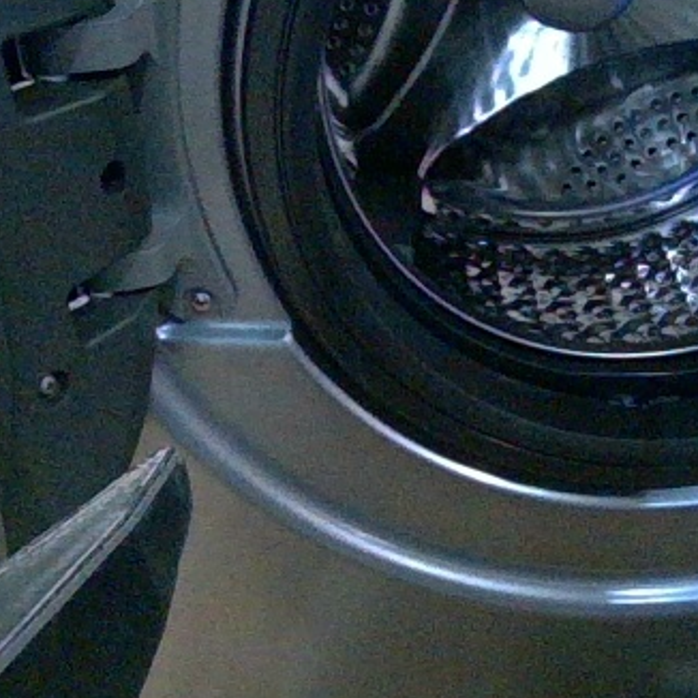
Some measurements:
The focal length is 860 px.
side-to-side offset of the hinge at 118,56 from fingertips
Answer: 4.8 inches left
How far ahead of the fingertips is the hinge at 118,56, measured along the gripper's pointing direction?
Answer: Roughly 8.6 inches
